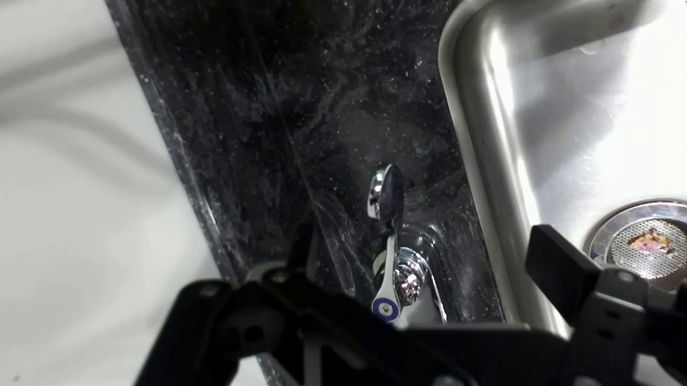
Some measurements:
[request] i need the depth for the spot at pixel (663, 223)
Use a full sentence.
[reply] Seen from the camera, the spot at pixel (663, 223) lies at a depth of 367 millimetres.
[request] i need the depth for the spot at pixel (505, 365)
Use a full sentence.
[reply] Seen from the camera, the spot at pixel (505, 365) lies at a depth of 84 millimetres.
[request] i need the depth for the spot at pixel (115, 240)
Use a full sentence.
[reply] Seen from the camera, the spot at pixel (115, 240) lies at a depth of 177 millimetres.
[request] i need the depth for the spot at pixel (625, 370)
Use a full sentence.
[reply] Seen from the camera, the spot at pixel (625, 370) lies at a depth of 73 millimetres.
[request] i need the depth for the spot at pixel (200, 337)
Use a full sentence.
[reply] Seen from the camera, the spot at pixel (200, 337) lies at a depth of 90 millimetres.
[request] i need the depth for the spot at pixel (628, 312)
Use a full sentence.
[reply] Seen from the camera, the spot at pixel (628, 312) lies at a depth of 92 millimetres.
